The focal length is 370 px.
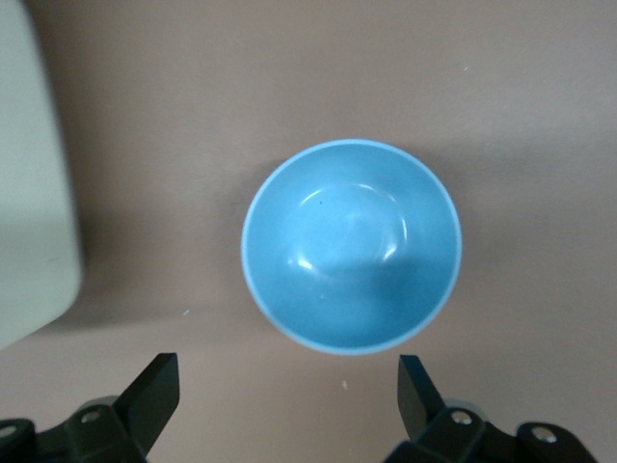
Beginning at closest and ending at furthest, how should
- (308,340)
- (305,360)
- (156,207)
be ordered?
(308,340) < (156,207) < (305,360)

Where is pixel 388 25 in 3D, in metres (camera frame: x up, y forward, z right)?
(0.147, 0.260, 0.054)

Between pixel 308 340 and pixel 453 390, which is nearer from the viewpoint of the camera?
pixel 308 340

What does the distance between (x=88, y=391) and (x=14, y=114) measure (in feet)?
0.721

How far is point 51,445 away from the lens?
0.100m

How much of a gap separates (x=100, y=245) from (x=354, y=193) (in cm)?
19.7

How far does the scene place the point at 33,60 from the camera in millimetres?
232

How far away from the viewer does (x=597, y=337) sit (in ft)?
0.978

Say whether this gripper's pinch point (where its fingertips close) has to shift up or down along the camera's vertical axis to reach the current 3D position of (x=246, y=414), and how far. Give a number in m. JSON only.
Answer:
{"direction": "down", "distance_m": 0.087}

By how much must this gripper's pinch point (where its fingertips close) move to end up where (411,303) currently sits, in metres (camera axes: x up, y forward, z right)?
(0.016, 0.093, 0.079)

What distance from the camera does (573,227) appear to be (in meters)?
0.283

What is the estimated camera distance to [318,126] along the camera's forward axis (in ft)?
0.893

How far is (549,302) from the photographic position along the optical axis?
0.293 m

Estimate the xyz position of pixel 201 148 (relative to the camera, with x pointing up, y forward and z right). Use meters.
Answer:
(0.064, 0.274, -0.080)

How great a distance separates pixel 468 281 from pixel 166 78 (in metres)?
0.272

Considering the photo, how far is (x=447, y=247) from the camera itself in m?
0.241

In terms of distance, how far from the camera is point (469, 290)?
29.3 cm

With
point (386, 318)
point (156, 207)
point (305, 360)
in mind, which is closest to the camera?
point (386, 318)

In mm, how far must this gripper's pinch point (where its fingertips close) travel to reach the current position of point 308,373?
149

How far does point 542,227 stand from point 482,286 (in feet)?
0.209

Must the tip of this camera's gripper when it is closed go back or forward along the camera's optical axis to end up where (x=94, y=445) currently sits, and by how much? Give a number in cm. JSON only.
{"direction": "back", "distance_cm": 7.6}

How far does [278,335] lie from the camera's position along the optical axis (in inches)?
11.78

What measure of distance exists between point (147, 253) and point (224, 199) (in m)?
0.074

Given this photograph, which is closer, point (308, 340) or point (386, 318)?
point (308, 340)

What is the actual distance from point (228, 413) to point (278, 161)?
0.690ft

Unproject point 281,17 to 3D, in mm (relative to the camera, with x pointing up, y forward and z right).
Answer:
(152, 259, -21)
